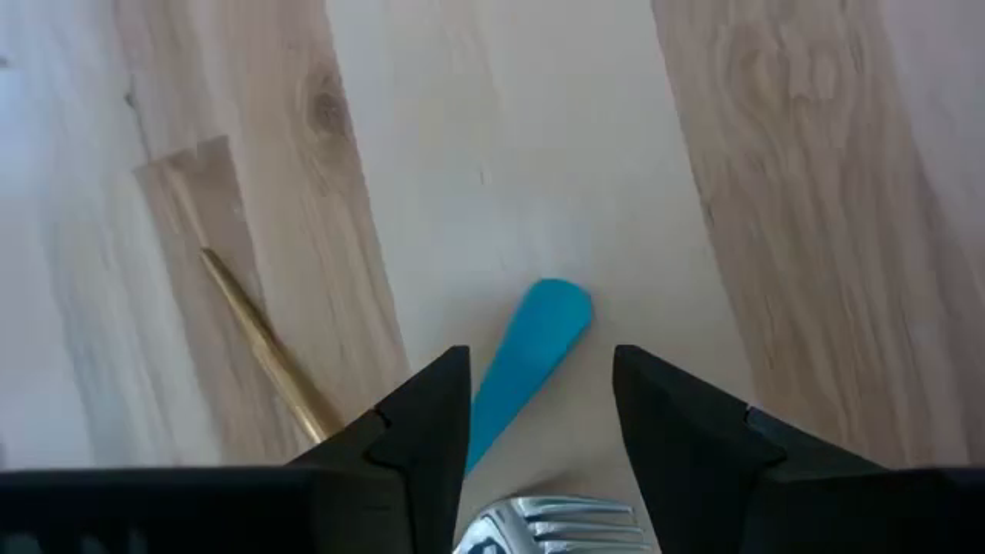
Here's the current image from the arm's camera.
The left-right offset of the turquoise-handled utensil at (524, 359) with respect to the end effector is 0.4 cm left.
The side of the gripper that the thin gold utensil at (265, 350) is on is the left.
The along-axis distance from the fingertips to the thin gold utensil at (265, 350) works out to 4.0 cm.
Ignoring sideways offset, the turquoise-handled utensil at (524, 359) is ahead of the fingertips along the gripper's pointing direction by 1.3 cm.
